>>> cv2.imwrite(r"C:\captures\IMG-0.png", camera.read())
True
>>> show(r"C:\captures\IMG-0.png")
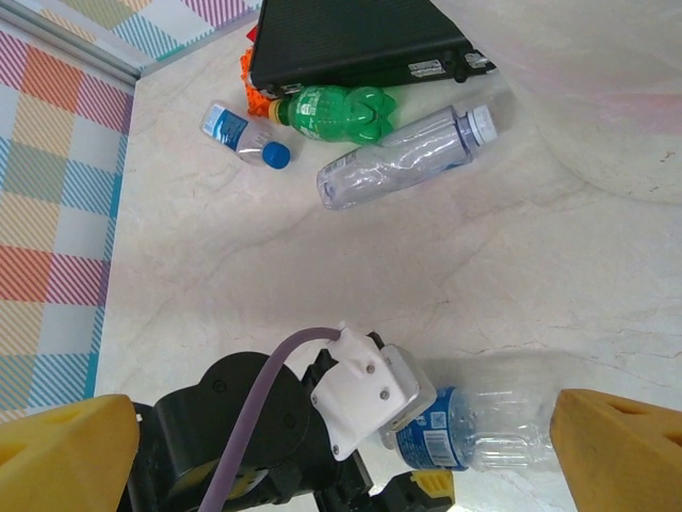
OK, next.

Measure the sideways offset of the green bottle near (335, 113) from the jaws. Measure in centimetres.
left by 0.3 centimetres
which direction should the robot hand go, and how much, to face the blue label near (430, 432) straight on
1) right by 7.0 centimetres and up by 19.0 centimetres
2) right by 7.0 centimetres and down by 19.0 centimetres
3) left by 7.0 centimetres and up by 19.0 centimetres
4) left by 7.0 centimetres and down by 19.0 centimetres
2
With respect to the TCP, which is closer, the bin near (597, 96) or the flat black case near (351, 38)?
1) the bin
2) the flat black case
1
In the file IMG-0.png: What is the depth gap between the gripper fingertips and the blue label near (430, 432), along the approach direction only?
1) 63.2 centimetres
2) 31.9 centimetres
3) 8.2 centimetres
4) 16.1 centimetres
4
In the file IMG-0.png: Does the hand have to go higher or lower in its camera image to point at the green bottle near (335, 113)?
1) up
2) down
1
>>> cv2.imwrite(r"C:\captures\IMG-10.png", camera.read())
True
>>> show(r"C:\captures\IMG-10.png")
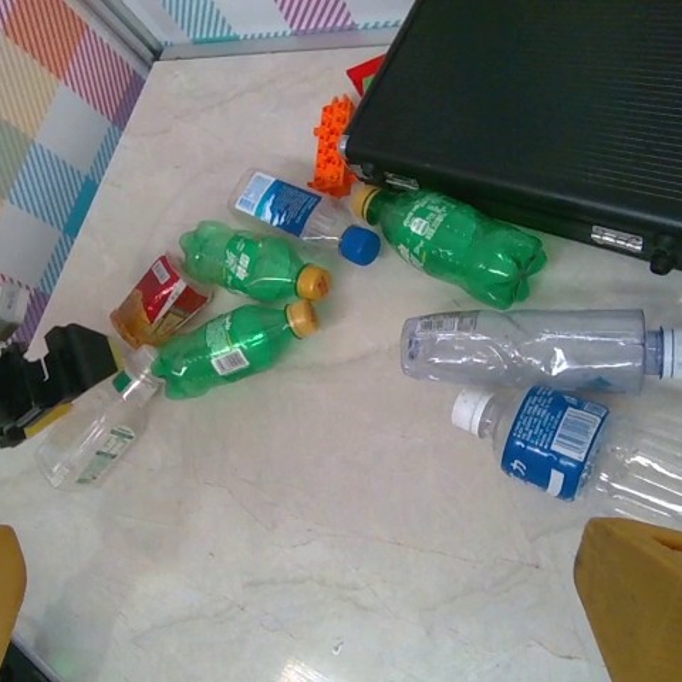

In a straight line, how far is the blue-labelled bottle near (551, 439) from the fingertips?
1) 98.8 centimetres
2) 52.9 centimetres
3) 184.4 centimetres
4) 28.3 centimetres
4
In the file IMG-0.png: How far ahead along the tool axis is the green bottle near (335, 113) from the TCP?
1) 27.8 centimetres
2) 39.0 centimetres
2
